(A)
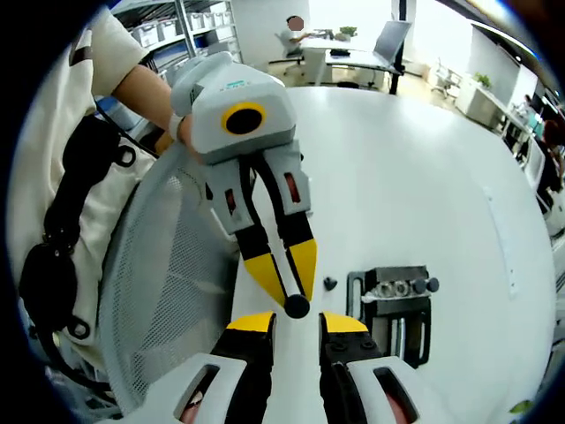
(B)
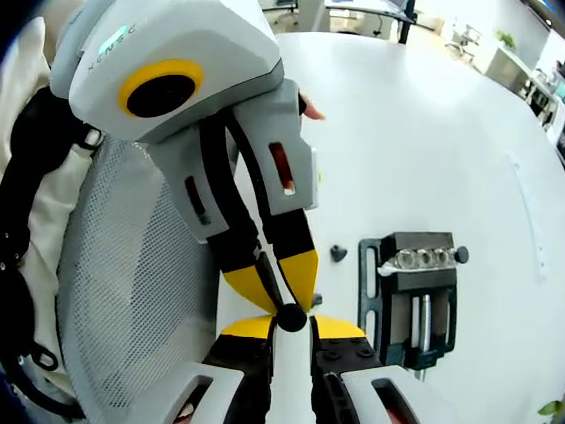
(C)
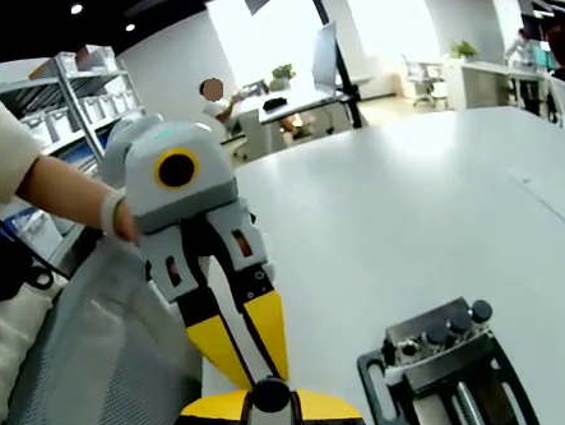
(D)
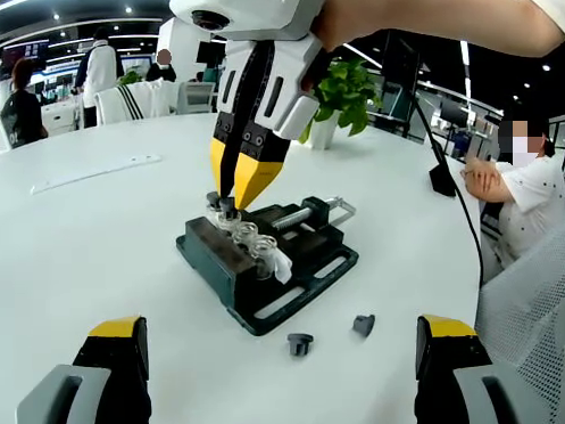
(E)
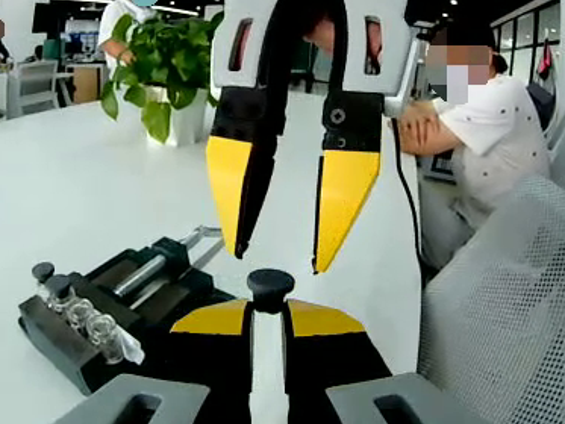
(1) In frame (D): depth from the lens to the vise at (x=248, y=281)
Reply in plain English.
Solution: 0.171 m or so.
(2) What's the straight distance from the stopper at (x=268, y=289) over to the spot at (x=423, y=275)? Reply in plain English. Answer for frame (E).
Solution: Looks like 0.291 m.
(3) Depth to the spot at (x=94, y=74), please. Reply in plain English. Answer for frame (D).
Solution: 1.375 m, roughly.
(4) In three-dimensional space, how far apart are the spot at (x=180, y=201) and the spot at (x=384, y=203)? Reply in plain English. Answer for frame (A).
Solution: Roughly 0.333 m.
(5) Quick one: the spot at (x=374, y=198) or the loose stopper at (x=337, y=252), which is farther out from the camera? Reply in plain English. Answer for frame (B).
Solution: That would be the spot at (x=374, y=198).
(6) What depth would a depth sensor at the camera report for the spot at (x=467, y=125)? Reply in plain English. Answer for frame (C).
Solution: 0.639 m, roughly.
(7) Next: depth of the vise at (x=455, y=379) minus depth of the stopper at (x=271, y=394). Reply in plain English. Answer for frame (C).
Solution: Around 0.035 m deeper.
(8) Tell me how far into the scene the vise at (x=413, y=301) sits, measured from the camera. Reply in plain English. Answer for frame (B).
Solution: 0.180 m or so.
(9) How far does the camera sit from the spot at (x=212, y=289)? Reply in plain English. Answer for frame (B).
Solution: Looks like 0.251 m.
